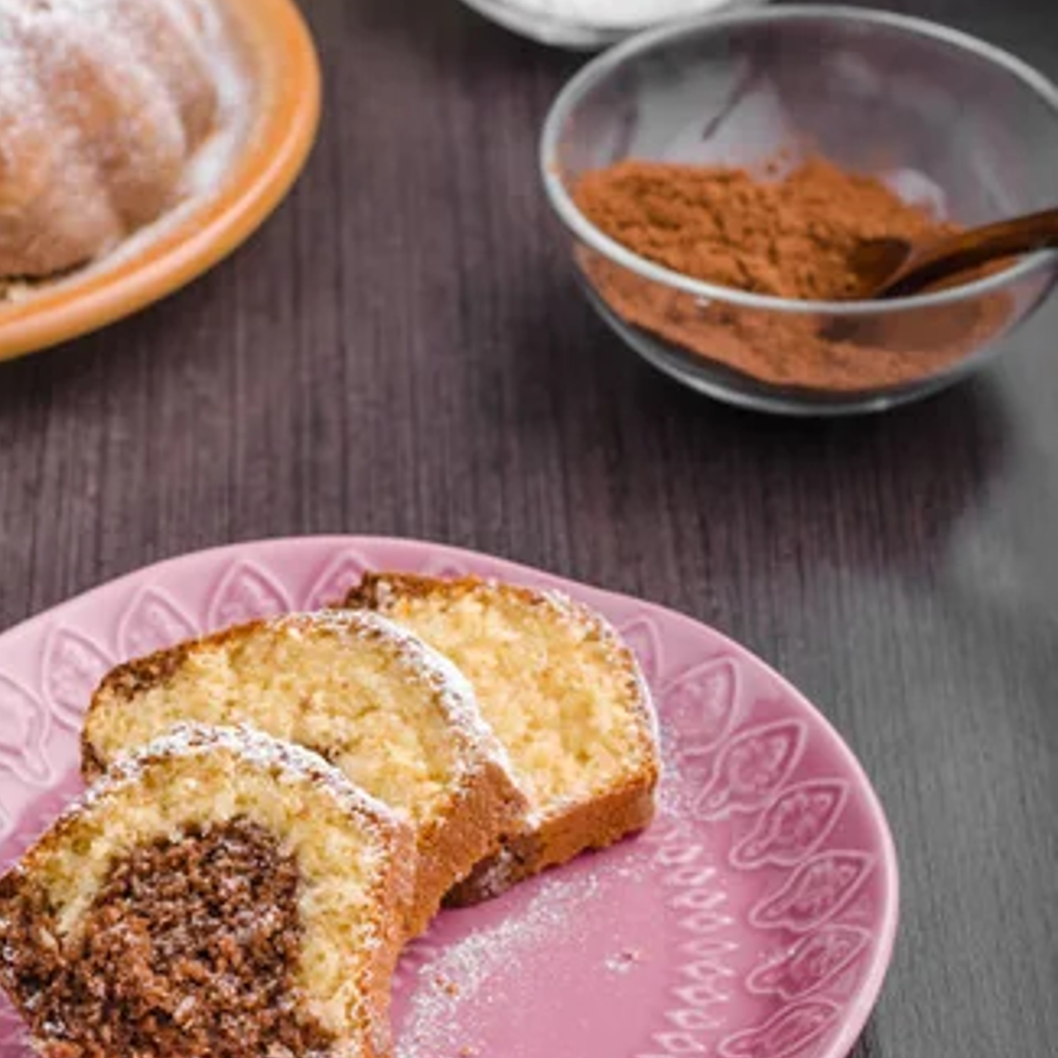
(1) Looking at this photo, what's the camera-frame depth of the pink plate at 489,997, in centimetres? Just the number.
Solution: 72.4
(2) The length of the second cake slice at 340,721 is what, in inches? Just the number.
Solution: 3.1
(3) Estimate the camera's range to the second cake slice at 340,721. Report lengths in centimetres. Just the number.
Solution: 73.7
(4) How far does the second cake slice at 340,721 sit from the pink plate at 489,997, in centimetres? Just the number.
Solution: 5.8
